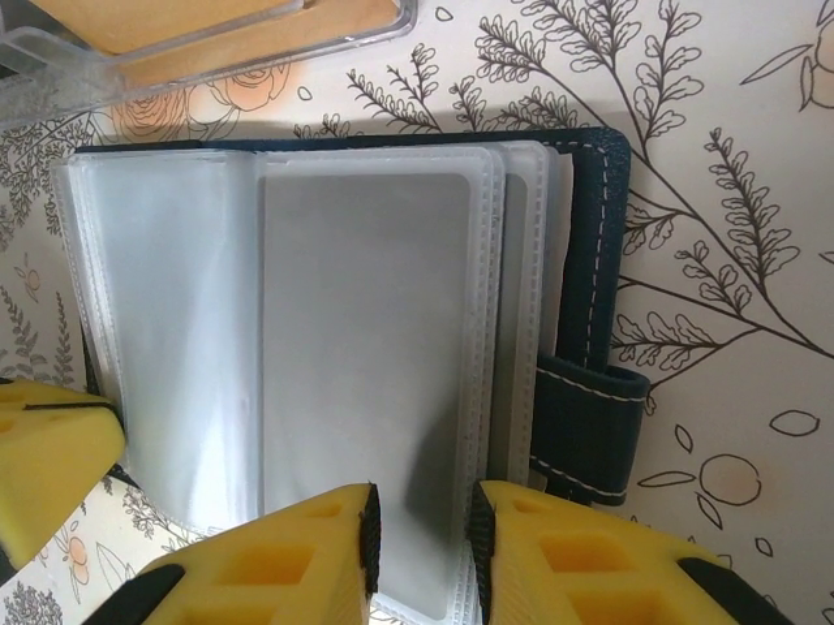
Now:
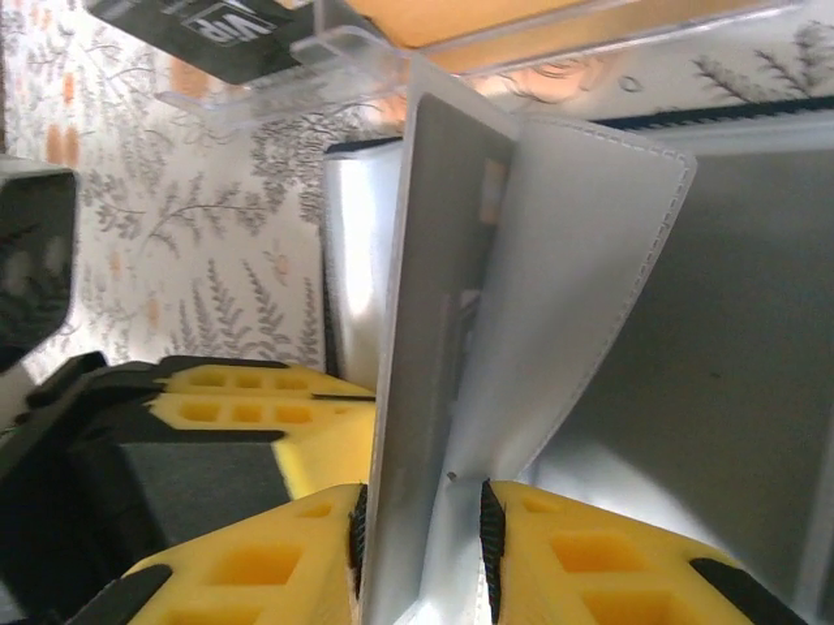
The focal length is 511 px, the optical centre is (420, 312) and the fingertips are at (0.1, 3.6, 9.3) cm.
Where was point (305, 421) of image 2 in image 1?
[7, 430]
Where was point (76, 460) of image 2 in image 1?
out of view
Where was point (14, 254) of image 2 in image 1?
out of view
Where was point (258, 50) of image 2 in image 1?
out of view
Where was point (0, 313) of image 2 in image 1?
out of view
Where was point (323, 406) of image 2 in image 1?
[35, 415]
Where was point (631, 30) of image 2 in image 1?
[300, 44]
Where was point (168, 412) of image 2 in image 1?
out of view
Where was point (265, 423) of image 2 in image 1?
out of view
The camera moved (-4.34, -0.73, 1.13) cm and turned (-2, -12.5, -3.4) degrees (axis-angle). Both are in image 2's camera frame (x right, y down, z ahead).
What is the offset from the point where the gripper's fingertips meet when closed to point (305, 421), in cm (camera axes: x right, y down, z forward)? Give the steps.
In image 1: (7, 430)
Lens distortion: small
Corrected for the turn = (7, 430) rotated by (2, 12.5, 3.4) degrees = (163, 379)
Shift in x = 163 - 305 = -142 px
Pixels from centre = 163 - 420 = -257 px
Depth = (focal length × move right - pixels from centre × move ahead) / shift = (511 × (-4.34) - (-257) × 1.13) / (-142) = (-2217.74 - (-290.41)) / (-142) = -1927.33 / (-142) = 13.6 cm
Right of the camera = (x - centre x) × depth / focal length = (305 - 420) × 13.6 / 511 = -3.1 cm
Down from the camera = (y - centre y) × depth / focal length = (421 - 312) × 13.6 / 511 = 2.9 cm
Offset = (right, down, depth) - fingertips = (-3.1, 2.9, 13.6) - (0.1, 3.6, 9.3) = (-3.2, -0.7, 4.3) cm
Between the fingers? no
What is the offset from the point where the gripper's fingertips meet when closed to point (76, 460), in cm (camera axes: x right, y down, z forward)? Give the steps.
In image 1: out of view, so can't triangulate
Depth ≈ 11.6 cm
Right of the camera = (x - centre x) × depth / focal length = (76 - 420) × 11.6 / 511 = -7.8 cm
Down from the camera = (y - centre y) × depth / focal length = (460 - 312) × 11.6 / 511 = 3.4 cm
Offset = (right, down, depth) - fingertips = (-7.8, 3.4, 11.6) - (0.1, 3.6, 9.3) = (-7.9, -0.2, 2.3) cm
Between the fingers? no
